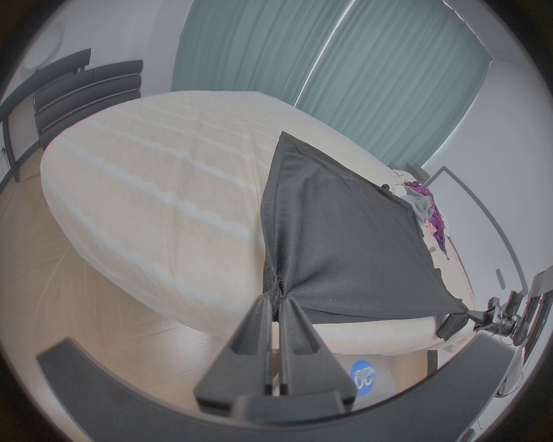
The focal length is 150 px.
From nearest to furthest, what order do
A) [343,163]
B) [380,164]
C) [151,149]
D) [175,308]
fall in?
[175,308]
[151,149]
[343,163]
[380,164]

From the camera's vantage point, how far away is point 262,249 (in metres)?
0.160

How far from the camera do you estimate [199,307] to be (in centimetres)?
12.1

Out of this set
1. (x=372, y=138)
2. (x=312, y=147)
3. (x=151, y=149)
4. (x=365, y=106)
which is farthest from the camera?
(x=372, y=138)

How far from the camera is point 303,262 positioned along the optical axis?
6.31 inches

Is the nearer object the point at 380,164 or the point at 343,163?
the point at 343,163

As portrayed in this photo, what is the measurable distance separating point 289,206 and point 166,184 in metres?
0.164

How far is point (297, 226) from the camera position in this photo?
0.189m

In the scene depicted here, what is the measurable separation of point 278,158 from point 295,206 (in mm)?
133

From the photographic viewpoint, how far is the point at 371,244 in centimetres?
23.7

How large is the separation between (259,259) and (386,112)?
1930 mm

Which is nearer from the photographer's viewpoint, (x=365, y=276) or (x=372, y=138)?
(x=365, y=276)

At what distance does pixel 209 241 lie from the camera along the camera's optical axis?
0.469 feet

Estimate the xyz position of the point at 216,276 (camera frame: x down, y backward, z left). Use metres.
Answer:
(0.052, -0.128, 0.055)

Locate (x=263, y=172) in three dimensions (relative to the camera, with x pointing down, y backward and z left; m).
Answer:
(-0.082, -0.248, 0.021)

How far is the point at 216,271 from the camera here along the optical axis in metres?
0.131

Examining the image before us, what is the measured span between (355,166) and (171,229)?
2.071 feet

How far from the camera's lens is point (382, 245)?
251 mm

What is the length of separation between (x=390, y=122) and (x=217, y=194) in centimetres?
194.5

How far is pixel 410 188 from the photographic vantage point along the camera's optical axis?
0.599m

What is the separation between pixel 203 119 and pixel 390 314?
0.542 meters

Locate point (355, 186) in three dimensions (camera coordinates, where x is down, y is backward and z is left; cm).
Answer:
(-9.2, -36.0, -20.9)
